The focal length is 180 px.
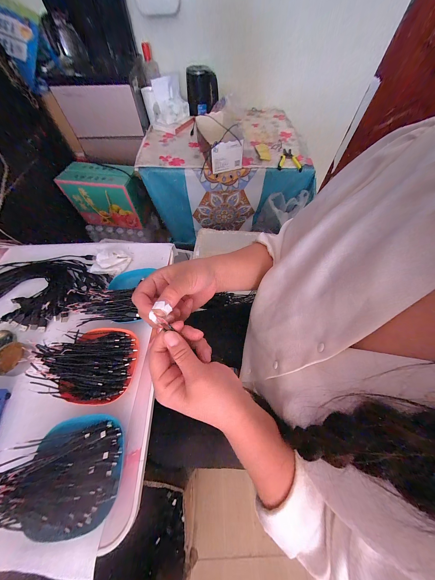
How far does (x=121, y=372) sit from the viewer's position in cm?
35.5

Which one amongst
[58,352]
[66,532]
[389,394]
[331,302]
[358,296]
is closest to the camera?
[389,394]

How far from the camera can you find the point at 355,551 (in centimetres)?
15.4

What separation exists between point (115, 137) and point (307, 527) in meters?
1.263

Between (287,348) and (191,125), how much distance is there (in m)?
1.101

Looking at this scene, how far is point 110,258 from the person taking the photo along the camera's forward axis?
0.491 metres

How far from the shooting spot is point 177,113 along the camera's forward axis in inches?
33.09

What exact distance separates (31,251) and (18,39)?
32.99 inches

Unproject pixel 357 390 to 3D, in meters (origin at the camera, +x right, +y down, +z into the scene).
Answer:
(0.127, 0.091, 0.166)

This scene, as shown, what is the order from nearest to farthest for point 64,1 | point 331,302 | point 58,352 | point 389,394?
1. point 389,394
2. point 331,302
3. point 58,352
4. point 64,1

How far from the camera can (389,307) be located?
0.526ft

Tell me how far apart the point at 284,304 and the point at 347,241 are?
0.371 feet

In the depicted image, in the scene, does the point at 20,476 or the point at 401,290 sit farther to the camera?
the point at 20,476

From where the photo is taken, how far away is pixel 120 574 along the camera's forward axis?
45.2 centimetres

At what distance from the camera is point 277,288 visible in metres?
0.291

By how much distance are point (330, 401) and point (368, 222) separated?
0.611 feet

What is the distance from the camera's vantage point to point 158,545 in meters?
0.509

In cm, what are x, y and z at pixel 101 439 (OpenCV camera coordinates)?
(-19.6, 25.2, 30.9)

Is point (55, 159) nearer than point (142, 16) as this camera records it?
No

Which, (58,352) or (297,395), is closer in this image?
(297,395)

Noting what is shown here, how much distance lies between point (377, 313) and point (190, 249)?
1.021 meters

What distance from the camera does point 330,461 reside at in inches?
6.56

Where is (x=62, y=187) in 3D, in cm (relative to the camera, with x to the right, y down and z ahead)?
(-71.8, -47.5, 84.6)
